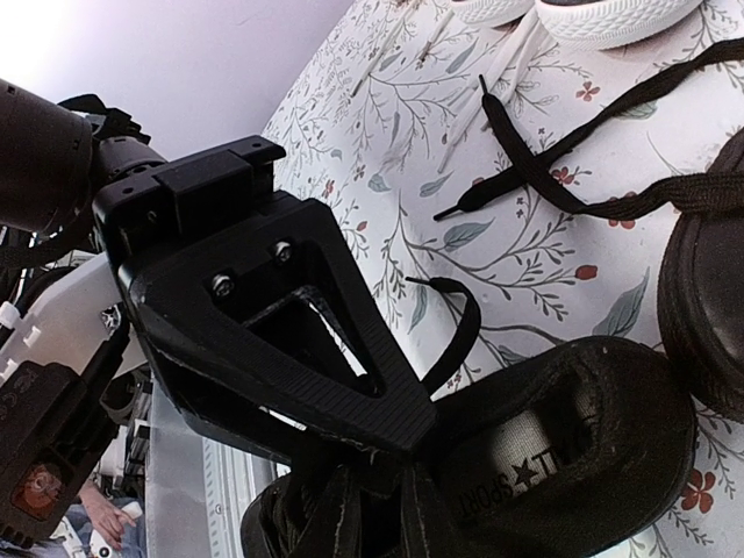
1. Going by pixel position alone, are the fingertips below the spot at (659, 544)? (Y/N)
N
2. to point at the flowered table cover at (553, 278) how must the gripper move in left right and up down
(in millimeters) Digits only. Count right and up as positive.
72, 23
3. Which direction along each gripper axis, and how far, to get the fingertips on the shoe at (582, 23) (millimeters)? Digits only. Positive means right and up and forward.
86, 129, 96
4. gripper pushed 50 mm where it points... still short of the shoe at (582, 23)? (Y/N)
Y
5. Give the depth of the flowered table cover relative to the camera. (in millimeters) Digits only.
150
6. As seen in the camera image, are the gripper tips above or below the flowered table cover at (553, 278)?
below
